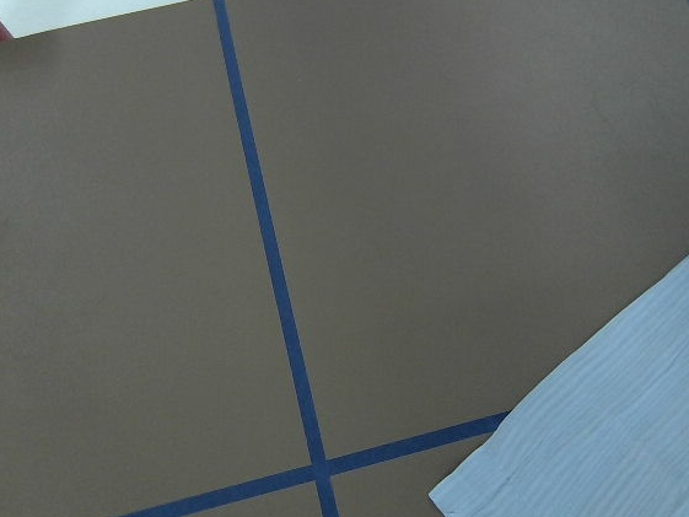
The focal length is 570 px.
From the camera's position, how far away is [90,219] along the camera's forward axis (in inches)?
17.16

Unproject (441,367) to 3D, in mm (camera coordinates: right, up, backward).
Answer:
(67, -76, -395)

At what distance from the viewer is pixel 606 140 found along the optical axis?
0.44 metres

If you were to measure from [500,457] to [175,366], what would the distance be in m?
0.23

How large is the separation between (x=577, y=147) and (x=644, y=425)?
209mm

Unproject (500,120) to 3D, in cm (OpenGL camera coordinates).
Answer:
(12.4, 11.0, -45.2)

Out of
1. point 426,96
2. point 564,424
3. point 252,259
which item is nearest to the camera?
point 564,424

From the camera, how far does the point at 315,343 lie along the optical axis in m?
0.40

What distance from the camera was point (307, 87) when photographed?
0.47 m

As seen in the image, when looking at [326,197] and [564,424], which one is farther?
[326,197]

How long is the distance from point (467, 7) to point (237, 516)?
43.4cm

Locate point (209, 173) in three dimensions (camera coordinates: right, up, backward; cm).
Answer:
(-10.5, 6.6, -44.5)

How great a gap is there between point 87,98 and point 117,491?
0.30 m

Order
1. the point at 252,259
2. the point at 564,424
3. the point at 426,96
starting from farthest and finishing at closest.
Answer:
the point at 426,96 → the point at 252,259 → the point at 564,424

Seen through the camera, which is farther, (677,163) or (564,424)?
(677,163)

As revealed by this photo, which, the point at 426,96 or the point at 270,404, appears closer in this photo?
the point at 270,404

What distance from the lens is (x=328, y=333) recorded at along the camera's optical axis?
0.40 meters

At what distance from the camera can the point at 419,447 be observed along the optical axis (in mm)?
379

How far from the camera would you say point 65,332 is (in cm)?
41.0

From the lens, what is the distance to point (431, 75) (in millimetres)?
466

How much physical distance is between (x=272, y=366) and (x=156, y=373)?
80 mm

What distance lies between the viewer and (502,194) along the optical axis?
1.419ft

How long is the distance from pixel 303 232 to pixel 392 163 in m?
0.09
